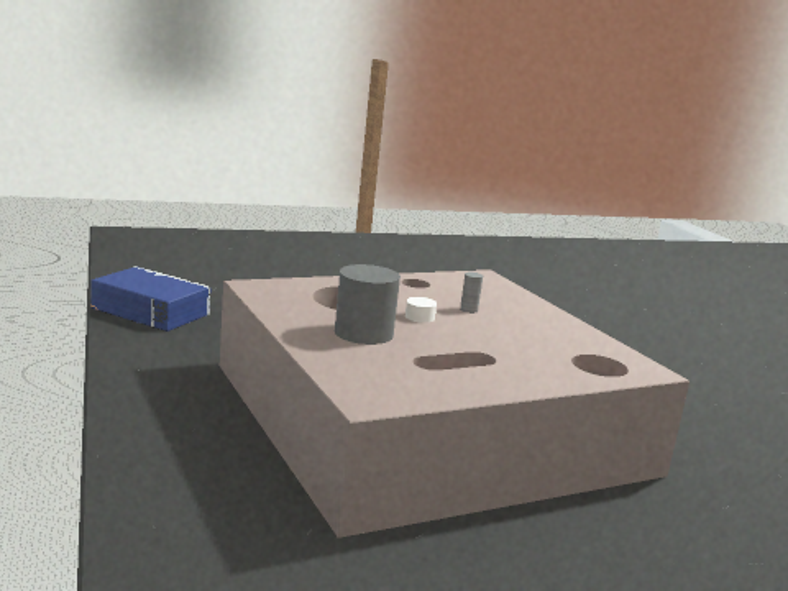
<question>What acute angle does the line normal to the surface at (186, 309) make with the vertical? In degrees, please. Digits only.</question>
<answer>90</answer>
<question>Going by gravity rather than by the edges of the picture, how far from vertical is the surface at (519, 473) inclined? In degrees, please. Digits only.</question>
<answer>0</answer>
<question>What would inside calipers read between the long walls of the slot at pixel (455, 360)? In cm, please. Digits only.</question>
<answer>1.8</answer>
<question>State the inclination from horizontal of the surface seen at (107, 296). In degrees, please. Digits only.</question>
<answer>90</answer>
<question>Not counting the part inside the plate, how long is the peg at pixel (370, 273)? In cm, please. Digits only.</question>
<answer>3.3</answer>
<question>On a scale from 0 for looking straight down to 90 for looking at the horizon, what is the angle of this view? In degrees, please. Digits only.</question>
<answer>72</answer>
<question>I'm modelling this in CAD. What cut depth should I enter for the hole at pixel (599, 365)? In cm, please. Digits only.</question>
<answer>0.9</answer>
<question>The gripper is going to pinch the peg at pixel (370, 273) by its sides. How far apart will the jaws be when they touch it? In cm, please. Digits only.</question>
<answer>3.2</answer>
